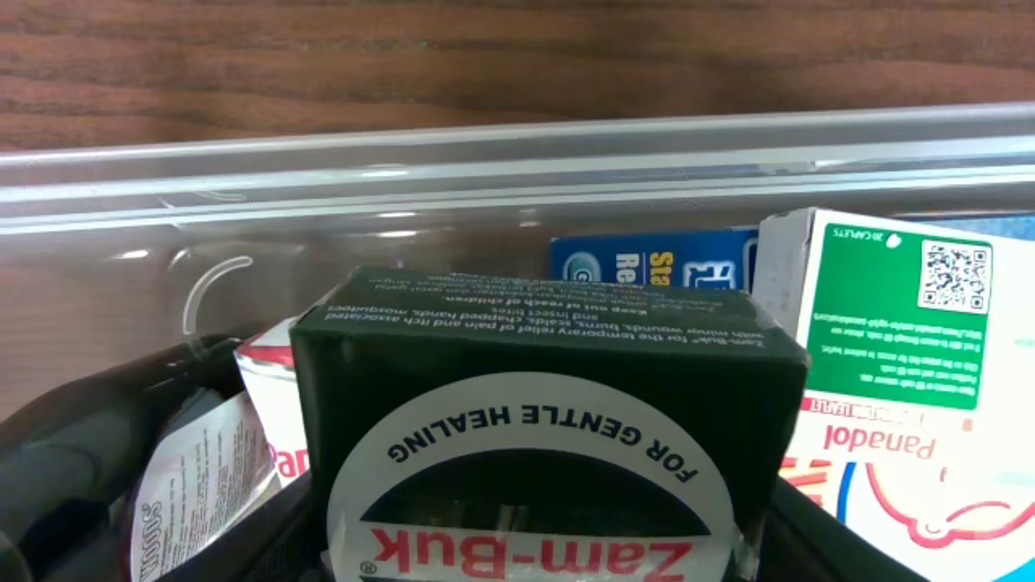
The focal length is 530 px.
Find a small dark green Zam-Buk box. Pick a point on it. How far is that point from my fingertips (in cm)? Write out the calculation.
Where the fingertips would meet: pixel (515, 477), depth ≈ 9.5 cm
Small dark green Zam-Buk box: pixel (552, 417), depth ≈ 6.1 cm
Forward = object depth - fingertip depth = 6.1 - 9.5 = -3.4 cm
Right of the fingertips ≈ 0.5 cm
Down from the fingertips ≈ -1.9 cm
Straight-line distance = √(forward² + right² + down²) = √((-3.4)² + 0.5² + (-1.9)²) = 3.9 cm
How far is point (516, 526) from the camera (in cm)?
6.6
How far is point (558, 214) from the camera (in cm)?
15.7
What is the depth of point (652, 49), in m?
0.153
